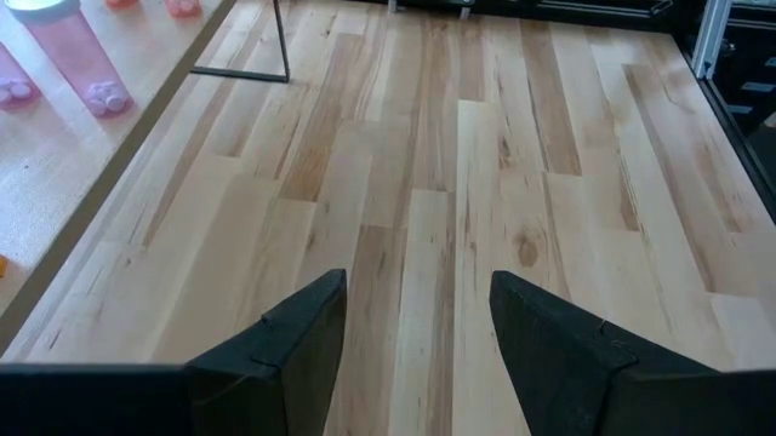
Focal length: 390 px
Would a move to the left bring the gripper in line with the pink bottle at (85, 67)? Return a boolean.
true
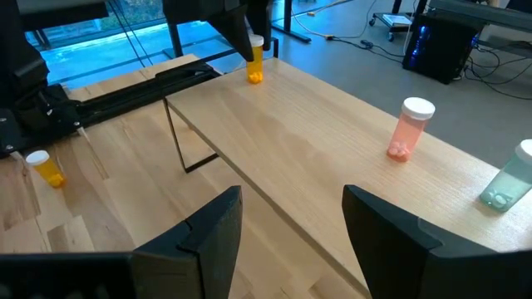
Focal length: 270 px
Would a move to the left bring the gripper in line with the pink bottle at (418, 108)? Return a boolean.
false
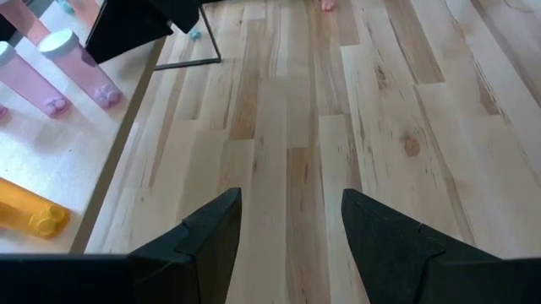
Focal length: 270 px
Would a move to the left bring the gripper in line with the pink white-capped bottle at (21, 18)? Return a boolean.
true
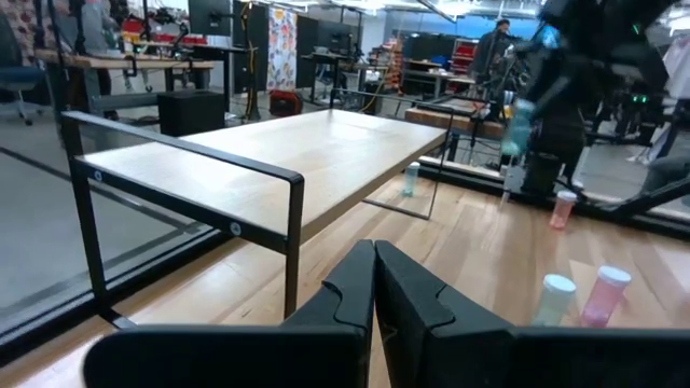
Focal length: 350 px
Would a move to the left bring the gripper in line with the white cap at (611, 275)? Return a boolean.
false
